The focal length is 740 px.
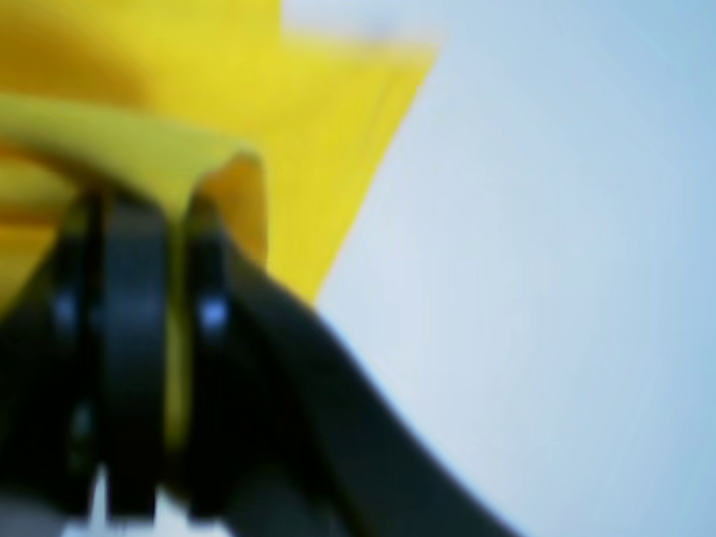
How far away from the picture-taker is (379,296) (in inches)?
10.18

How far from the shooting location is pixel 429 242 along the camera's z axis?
0.867 ft

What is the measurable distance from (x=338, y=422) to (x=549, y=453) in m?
0.217

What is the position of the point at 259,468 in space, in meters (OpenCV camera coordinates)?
(-0.011, 0.023, 0.086)

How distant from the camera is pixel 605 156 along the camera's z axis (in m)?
0.283

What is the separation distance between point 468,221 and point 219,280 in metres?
0.183

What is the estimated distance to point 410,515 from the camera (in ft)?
0.217

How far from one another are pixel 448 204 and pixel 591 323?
6.4 cm

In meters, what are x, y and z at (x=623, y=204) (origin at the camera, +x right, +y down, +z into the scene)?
(0.085, -0.021, 0.284)

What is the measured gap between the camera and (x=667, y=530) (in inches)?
11.40

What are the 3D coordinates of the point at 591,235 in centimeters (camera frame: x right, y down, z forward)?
(7.5, -1.0, 28.1)

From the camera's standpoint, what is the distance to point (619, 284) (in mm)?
284

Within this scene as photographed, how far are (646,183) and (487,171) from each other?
0.055m

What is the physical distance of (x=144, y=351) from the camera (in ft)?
0.287

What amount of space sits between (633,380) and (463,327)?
6.3cm

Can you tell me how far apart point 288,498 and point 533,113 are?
0.220m

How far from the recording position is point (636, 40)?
0.285 m

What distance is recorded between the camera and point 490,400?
0.888ft
